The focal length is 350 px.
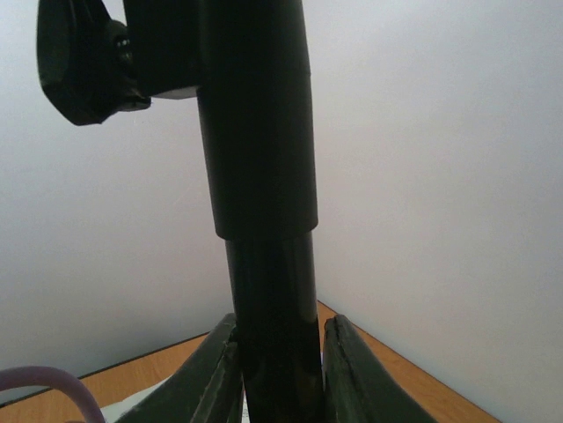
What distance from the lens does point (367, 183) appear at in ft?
2.062

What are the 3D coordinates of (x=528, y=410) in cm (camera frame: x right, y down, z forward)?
(31.4, 25.5, 43.4)

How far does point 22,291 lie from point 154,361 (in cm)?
27.8

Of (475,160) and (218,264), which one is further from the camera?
(218,264)

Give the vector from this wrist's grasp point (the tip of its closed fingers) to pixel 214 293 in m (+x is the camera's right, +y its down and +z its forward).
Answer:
(-0.161, 0.167, 0.723)

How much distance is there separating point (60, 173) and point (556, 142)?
75.3 cm

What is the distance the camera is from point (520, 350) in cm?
42.8

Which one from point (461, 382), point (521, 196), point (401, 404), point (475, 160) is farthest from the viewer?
point (461, 382)

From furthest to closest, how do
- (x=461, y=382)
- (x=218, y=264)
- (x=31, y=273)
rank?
(x=218, y=264) > (x=31, y=273) > (x=461, y=382)

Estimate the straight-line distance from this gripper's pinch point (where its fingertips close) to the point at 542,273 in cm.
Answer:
42.3

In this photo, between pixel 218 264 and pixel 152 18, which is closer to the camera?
pixel 152 18

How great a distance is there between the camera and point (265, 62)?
0.065 meters

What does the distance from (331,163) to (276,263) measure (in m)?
0.657

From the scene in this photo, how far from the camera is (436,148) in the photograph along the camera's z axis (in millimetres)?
487

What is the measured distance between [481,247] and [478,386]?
0.690 feet

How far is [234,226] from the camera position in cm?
7.3

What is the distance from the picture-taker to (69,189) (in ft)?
2.121

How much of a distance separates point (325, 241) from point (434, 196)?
1.054ft

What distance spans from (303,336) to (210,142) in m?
0.047

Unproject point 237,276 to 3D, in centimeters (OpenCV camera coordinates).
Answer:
(-1.0, 1.5, 7.7)

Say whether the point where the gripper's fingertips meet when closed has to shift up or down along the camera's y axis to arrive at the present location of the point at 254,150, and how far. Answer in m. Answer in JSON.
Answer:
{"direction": "up", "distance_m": 0.044}

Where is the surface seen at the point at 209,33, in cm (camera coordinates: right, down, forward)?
(-1.3, -3.3, 6.5)

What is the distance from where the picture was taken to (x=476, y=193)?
0.445 metres

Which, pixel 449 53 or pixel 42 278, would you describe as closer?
pixel 449 53

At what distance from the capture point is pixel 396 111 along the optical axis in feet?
1.771

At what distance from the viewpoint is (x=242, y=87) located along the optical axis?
0.065 m

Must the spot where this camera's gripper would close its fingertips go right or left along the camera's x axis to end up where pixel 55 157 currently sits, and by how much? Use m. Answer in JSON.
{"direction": "left", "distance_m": 0.415}
